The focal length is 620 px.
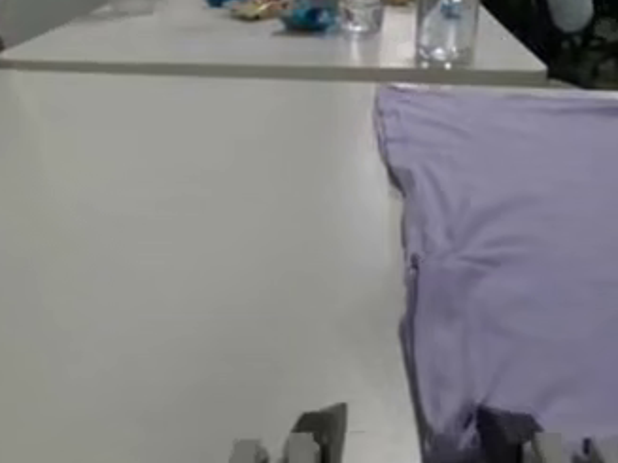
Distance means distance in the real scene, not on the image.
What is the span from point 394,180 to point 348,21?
45.9 centimetres

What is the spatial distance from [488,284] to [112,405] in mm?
164

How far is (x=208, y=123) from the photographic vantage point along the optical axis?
510 mm

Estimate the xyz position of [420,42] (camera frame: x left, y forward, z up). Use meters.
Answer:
(-0.123, 0.679, 0.205)

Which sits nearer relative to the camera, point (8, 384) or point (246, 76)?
point (8, 384)

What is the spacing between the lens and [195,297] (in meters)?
0.302

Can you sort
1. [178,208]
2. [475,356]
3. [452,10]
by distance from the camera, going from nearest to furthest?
[475,356] < [178,208] < [452,10]

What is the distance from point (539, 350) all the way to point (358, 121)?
296 mm

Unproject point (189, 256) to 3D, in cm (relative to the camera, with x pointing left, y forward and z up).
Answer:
(6.1, 33.5, -1.3)

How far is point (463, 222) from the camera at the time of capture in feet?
1.064

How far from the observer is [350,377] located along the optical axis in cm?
24.8

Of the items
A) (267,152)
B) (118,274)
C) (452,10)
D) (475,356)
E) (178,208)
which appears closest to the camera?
(475,356)

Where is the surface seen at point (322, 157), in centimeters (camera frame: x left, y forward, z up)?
(-1.1, 44.8, 5.2)

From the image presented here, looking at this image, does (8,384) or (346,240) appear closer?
(8,384)

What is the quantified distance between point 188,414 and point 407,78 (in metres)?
0.507

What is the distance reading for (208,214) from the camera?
1.235ft

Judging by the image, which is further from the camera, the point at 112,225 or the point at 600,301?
the point at 112,225

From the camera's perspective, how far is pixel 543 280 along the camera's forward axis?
0.899 ft

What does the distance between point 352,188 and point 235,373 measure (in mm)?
181

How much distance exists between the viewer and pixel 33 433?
0.761 feet

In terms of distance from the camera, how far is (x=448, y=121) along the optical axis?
1.545ft

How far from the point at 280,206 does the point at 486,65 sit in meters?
0.382

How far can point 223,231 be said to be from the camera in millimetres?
357
